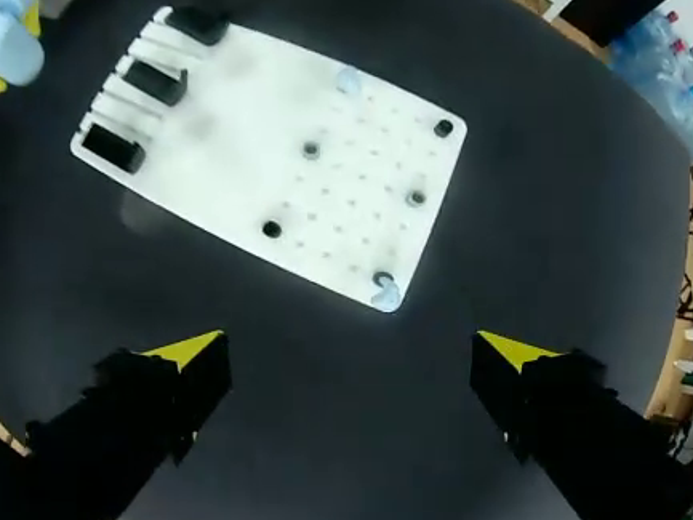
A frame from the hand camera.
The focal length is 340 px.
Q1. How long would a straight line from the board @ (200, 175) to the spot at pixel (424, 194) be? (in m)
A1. 0.159 meters

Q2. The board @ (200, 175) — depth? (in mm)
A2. 218 millimeters

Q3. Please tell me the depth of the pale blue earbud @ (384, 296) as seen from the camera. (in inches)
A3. 8.5 inches

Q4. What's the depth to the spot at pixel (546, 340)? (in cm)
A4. 25.1 centimeters

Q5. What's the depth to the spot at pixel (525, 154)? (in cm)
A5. 25.0 centimeters

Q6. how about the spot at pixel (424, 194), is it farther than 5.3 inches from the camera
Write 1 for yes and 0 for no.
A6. 1

